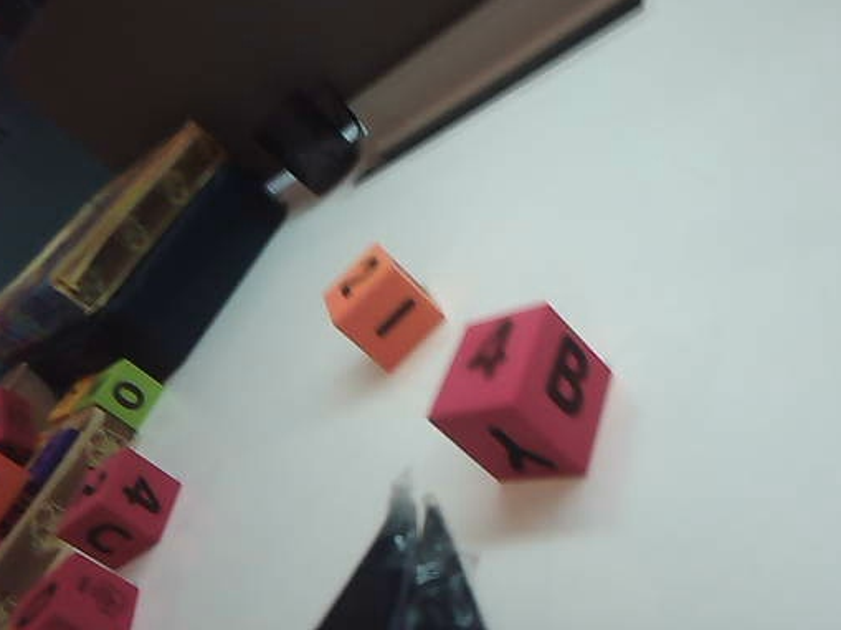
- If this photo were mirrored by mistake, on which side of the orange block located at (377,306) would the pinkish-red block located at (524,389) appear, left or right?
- Left
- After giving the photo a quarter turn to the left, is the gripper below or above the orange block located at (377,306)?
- Above
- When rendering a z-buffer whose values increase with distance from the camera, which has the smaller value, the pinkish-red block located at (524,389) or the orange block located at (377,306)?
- The pinkish-red block
